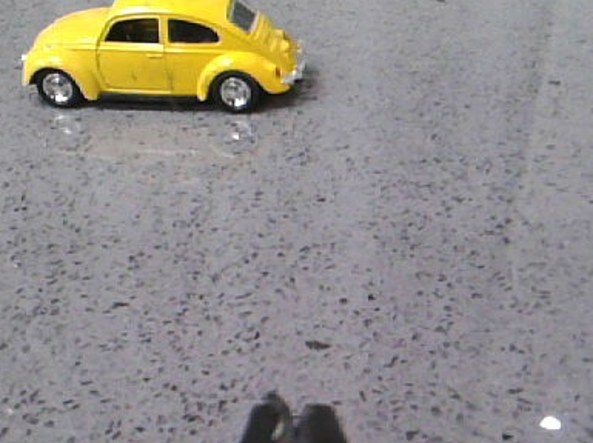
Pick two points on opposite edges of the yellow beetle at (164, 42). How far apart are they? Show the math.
Real span ≈ 10.4 cm
Edges: (36, 39), (299, 47)
Apparent span = sqrt((299 - 36)^2 + (47 - 39)^2) = 263 px
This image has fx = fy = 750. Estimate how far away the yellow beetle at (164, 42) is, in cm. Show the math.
Depth = focal length * real span / apparent span = 750 * 10.4 / 263 = 29.7 cm
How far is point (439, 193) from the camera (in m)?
0.246
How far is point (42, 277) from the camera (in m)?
0.215
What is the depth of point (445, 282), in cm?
21.0
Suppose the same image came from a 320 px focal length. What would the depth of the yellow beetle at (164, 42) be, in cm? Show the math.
Depth = focal length * real span / apparent span = 320 * 10.4 / 263 = 12.7 cm
